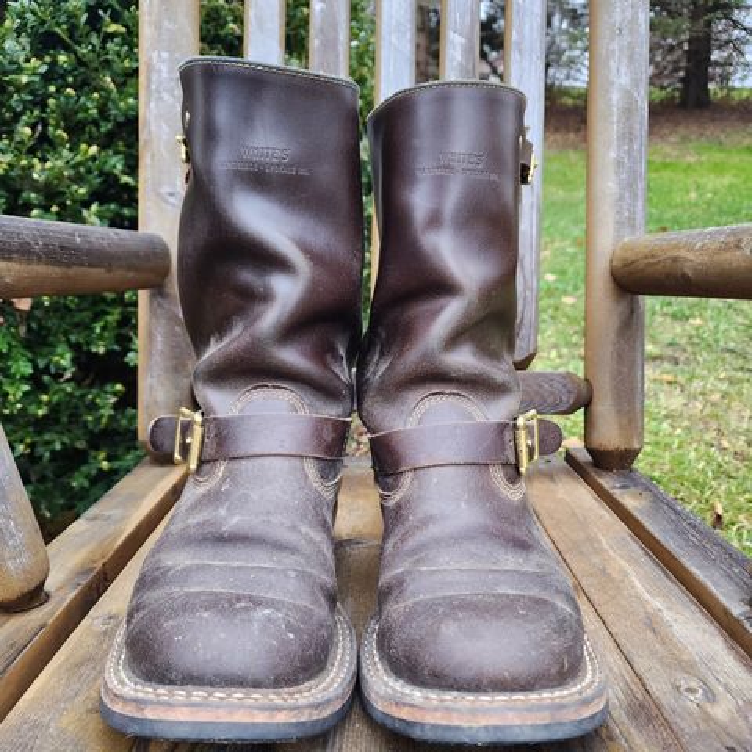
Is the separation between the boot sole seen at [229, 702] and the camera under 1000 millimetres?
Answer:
yes
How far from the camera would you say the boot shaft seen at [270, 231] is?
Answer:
681 millimetres
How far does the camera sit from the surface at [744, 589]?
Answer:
678 millimetres
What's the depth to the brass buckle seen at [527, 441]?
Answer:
677 millimetres
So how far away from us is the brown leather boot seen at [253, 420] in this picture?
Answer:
654 millimetres
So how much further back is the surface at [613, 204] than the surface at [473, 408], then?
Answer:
254 millimetres
